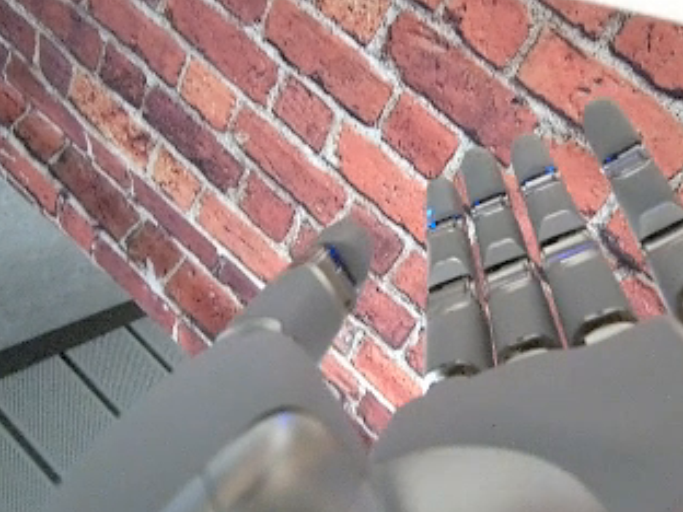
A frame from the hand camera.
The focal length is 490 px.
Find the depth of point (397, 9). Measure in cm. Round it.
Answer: About 51 cm.
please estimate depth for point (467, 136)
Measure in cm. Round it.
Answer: About 50 cm.
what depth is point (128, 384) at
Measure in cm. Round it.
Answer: About 164 cm.
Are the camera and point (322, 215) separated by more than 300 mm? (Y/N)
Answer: Y.
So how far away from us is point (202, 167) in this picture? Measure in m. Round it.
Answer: About 0.74 m.
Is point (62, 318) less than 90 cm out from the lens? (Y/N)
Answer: N.
